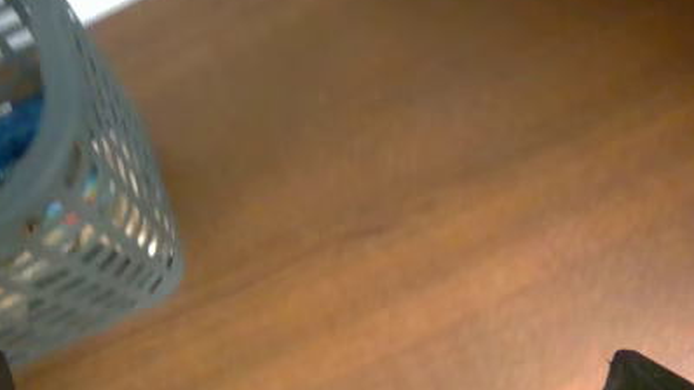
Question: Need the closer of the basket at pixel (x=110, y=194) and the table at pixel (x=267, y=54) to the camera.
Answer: the basket

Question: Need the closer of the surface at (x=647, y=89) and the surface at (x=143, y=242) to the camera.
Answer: the surface at (x=143, y=242)

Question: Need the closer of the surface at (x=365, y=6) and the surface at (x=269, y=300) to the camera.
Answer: the surface at (x=269, y=300)

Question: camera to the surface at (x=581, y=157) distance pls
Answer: 0.524m

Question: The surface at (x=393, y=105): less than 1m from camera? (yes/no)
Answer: yes

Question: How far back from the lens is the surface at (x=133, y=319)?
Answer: 0.516m

